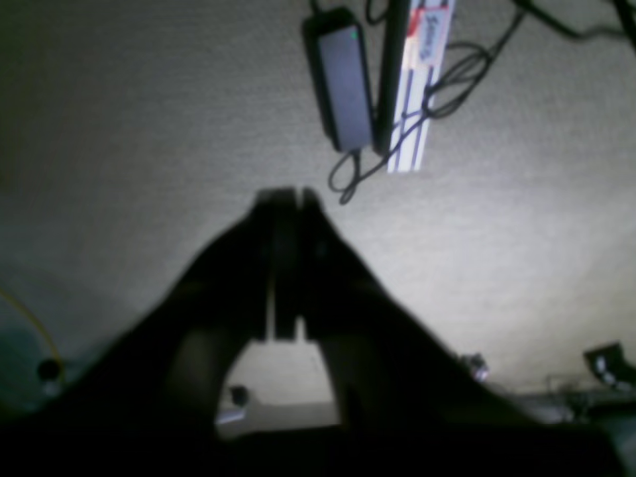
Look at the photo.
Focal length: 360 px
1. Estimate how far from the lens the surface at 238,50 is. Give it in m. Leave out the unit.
0.205
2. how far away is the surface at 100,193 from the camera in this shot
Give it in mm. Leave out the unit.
251
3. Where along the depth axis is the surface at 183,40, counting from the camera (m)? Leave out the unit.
0.199
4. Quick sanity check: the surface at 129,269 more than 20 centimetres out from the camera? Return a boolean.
True
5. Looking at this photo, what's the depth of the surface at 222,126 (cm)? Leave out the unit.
23.0
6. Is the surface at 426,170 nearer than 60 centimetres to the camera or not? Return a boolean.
True
